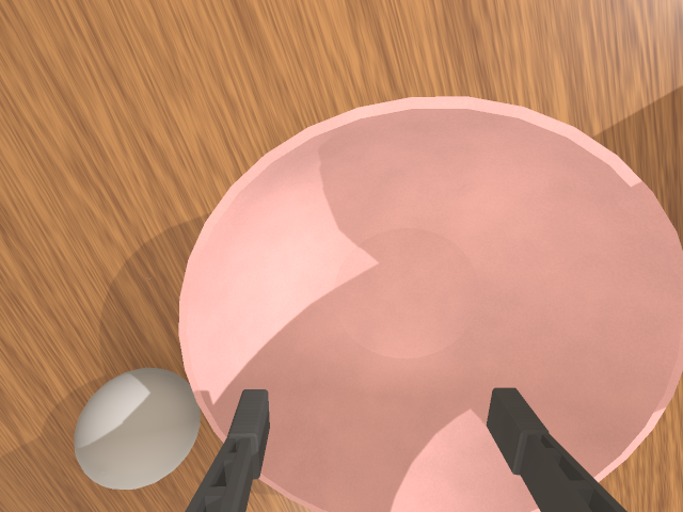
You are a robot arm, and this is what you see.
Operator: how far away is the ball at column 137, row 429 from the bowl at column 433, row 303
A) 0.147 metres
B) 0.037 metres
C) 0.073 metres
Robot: A
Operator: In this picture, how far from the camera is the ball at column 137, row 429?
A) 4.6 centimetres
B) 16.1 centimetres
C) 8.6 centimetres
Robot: B
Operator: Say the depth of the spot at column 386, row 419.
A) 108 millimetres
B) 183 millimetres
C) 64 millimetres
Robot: B
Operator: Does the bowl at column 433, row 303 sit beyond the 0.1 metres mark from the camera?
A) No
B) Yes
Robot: B
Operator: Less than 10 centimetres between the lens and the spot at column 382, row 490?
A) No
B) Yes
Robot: A
